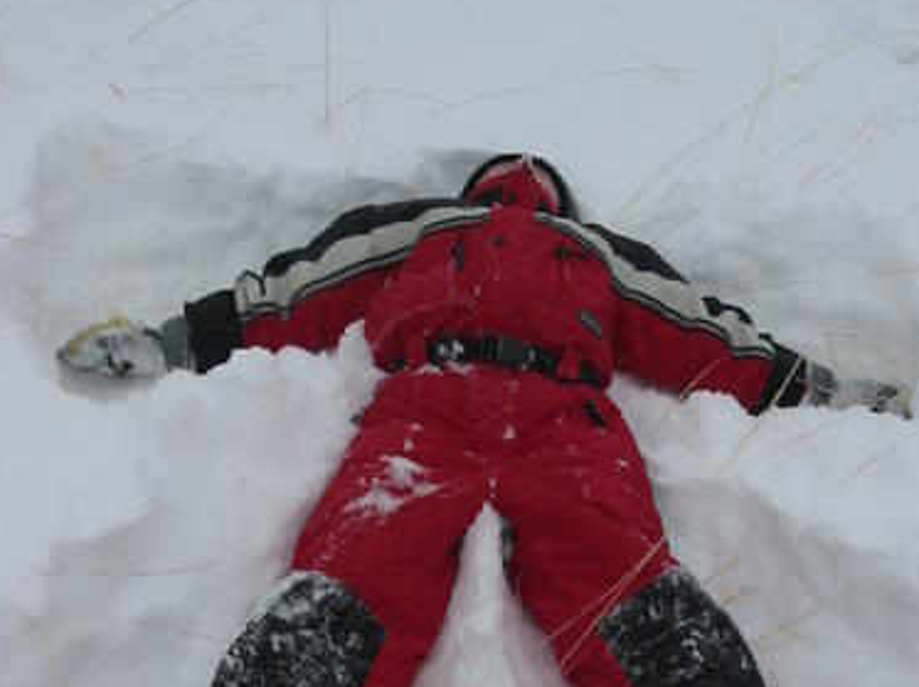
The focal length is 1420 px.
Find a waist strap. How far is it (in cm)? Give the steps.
Pixel: (503, 355)
Endpoints: (400, 360), (599, 375)
Apparent span = √((599 - 400)² + (375 - 360)²) = 200 px
Actual span ≈ 32.9 cm
Depth = focal length · actual span / apparent span = 1420 · 32.9 / 200 = 233.6 cm
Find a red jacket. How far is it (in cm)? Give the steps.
Pixel: (501, 299)
Endpoints: (190, 304), (801, 358)
Apparent span = √((801 - 190)² + (358 - 304)²) = 613 px
Actual span ≈ 104.3 cm
Depth = focal length · actual span / apparent span = 1420 · 104.3 / 613 = 241.6 cm
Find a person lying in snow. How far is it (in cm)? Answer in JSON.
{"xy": [400, 525], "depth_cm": 210.7}
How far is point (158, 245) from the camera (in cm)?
252.9
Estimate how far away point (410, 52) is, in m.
2.70
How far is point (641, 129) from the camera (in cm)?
266.3
